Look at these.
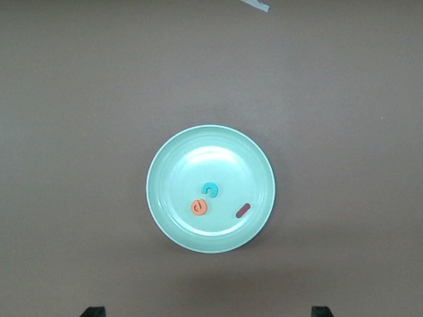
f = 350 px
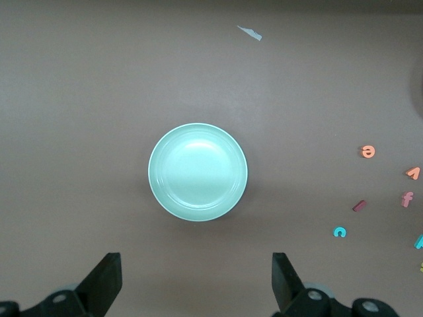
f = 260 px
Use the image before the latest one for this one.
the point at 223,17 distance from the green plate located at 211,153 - 21.2 centimeters.
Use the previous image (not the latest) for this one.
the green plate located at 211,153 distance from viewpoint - 54.8 centimeters.
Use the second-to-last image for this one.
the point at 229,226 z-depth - 54.3 centimeters.
